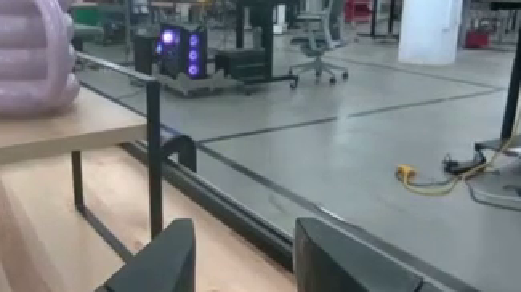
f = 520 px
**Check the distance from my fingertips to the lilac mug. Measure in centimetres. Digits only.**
32.8

